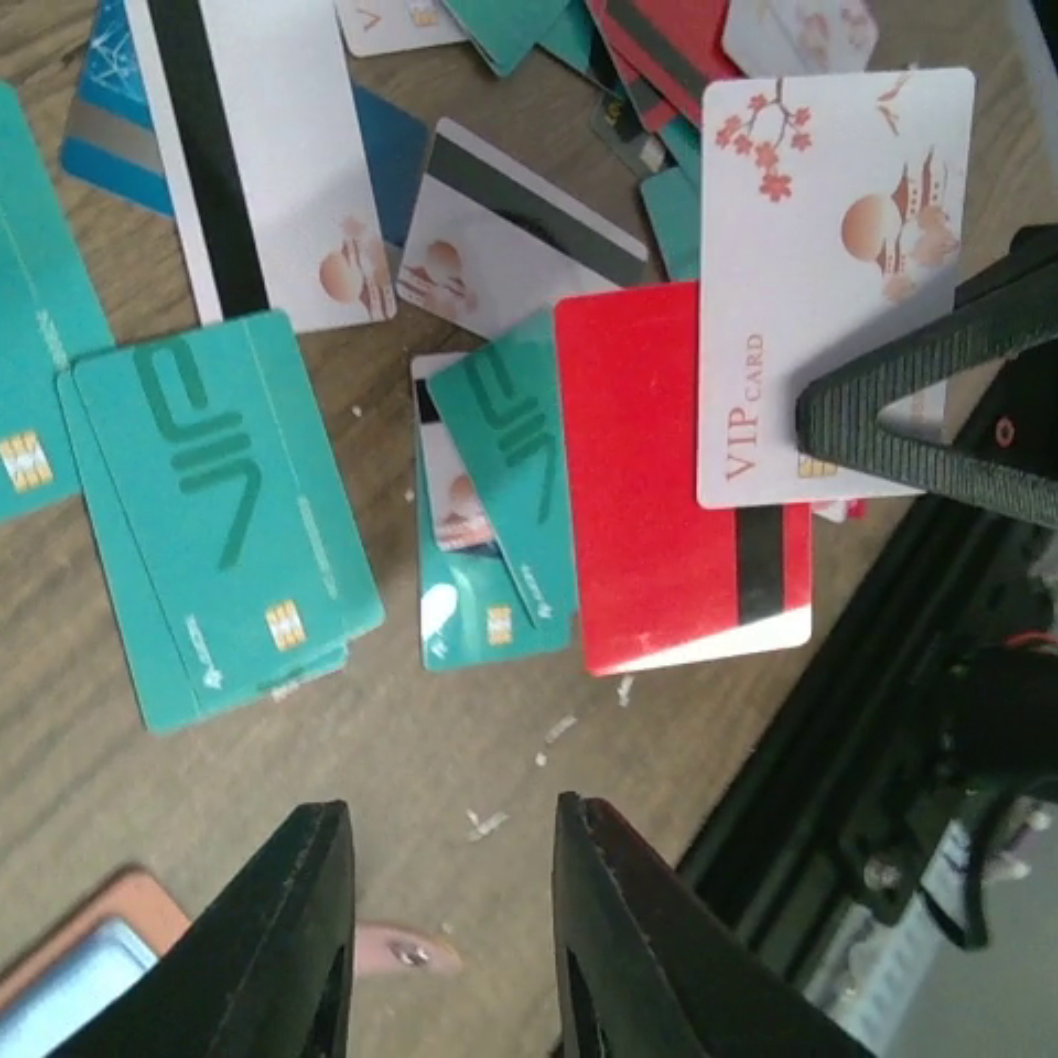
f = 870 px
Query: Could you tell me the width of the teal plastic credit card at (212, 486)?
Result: ~6.1 cm
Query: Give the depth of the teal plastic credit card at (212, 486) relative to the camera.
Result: ~20.7 cm
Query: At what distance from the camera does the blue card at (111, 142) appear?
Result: ~19.2 cm
